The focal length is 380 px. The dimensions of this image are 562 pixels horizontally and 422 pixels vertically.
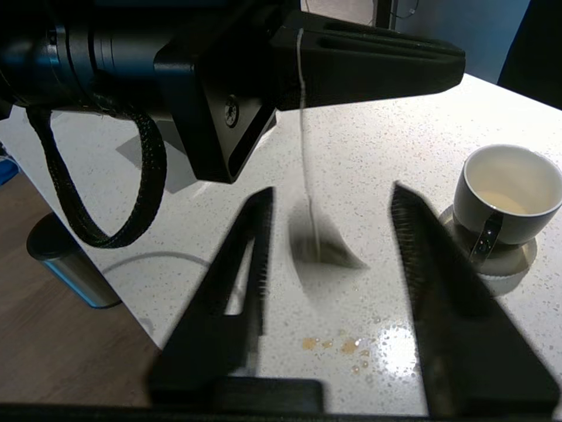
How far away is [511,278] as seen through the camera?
1.207 feet

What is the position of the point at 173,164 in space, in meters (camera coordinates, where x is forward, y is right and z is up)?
(0.542, -0.150, 0.065)

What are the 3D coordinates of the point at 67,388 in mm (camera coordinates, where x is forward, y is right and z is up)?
(1243, -681, -568)

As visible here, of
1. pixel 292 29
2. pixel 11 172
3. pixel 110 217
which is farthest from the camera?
pixel 11 172

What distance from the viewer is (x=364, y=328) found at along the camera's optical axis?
361mm

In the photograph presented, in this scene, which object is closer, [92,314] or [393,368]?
[393,368]

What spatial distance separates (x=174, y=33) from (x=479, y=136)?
47.1cm

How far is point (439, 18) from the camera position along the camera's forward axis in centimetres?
149.9

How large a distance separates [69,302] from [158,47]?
1.540 metres

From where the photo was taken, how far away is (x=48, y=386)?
1257mm

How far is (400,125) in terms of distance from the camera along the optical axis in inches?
20.91

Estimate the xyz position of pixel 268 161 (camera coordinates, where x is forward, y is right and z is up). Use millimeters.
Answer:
(523, -15, 68)

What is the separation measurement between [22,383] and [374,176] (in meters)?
1.396

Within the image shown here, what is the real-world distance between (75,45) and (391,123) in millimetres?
453

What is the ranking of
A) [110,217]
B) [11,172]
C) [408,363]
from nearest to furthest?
[408,363], [110,217], [11,172]

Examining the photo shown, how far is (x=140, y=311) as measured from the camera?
1.333 feet

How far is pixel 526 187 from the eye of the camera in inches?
13.43

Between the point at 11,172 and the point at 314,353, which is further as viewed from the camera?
the point at 11,172

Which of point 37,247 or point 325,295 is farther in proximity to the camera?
point 37,247

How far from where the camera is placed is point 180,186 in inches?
20.26

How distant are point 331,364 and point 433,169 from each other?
27.7cm

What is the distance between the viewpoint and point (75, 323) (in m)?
1.382

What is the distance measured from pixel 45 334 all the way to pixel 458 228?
148.1 cm
